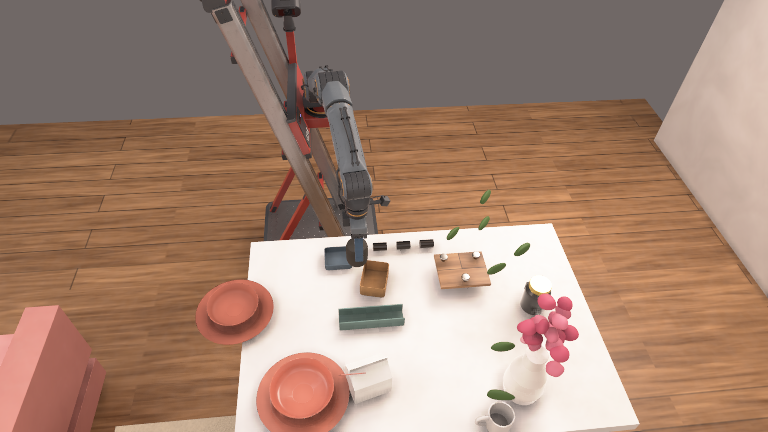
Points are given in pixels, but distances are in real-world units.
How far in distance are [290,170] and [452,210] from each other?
104.3cm

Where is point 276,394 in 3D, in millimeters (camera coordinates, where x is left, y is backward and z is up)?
(321, -1572, -532)

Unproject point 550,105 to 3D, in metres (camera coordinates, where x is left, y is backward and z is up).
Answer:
(-1.250, -3.959, 0.830)

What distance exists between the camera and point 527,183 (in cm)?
335.9

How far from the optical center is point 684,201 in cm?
328.4

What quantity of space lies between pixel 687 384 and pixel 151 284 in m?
2.672

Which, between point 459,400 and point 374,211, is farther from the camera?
point 374,211

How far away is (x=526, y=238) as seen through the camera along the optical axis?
2.078 metres

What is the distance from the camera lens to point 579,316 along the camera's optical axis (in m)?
1.836

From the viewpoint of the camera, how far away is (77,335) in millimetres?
2099

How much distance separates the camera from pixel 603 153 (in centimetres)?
358.6

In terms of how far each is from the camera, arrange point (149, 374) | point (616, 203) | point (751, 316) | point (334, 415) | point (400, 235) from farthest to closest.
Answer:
point (616, 203), point (751, 316), point (149, 374), point (400, 235), point (334, 415)

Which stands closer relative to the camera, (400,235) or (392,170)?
(400,235)

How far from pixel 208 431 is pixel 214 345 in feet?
2.717

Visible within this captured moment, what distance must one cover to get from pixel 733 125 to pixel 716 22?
0.615 meters

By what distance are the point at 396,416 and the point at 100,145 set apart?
2.924 m

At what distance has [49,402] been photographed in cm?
187.3

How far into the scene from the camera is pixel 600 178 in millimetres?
3410

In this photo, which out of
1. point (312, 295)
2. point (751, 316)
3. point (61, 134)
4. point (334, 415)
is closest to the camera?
point (334, 415)

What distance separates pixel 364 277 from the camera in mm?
1923

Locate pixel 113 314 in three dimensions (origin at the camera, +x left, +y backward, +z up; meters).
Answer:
(1.345, -2.620, -0.490)

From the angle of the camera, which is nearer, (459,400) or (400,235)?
(459,400)

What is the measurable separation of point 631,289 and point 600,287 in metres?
0.164
